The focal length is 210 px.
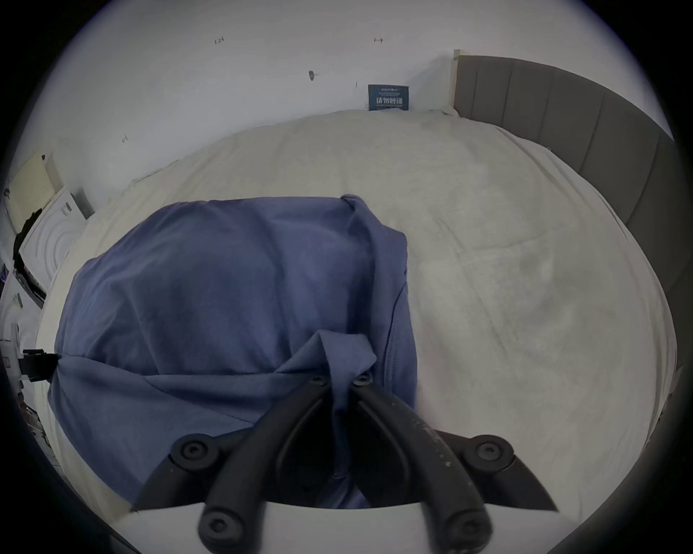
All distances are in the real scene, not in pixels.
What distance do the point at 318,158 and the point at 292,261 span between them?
0.694 ft

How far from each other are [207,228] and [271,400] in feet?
0.48

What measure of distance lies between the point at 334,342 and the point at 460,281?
0.10m

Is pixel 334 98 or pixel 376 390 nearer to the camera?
pixel 376 390

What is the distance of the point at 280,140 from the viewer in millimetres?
368

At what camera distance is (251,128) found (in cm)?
66.1

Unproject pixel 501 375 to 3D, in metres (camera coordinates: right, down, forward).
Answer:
(0.091, 0.058, 0.089)

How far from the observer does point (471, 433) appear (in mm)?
74

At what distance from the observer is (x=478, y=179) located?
20.5 cm

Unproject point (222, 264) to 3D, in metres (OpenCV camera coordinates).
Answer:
(-0.090, -0.010, 0.131)

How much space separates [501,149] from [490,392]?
0.44 metres

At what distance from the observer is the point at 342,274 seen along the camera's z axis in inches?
4.79

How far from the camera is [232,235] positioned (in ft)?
0.47

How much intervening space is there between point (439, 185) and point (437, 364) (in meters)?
0.18

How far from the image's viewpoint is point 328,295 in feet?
0.39

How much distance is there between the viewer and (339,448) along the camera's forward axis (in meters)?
0.08

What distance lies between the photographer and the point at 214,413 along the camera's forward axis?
8.9 cm

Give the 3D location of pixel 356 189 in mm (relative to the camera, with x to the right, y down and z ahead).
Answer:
(10, -90, 198)

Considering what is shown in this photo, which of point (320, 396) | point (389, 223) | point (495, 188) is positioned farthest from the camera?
point (495, 188)

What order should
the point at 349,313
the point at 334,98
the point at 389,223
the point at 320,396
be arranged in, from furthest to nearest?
the point at 334,98 > the point at 389,223 > the point at 349,313 > the point at 320,396

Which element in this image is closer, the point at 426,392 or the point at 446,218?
the point at 426,392

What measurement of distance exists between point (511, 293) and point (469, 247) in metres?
0.05

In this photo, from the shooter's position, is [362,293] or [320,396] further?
[362,293]
